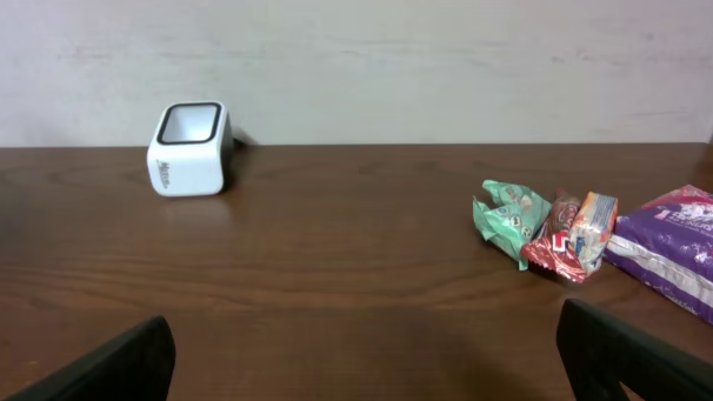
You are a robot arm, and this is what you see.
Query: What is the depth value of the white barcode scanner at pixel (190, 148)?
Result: 17.7in
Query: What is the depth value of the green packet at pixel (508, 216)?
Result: 14.2in
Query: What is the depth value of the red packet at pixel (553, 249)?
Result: 12.7in
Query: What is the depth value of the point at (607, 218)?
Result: 13.4in
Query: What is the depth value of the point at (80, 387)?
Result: 2.5in
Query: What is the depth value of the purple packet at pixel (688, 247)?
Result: 11.8in
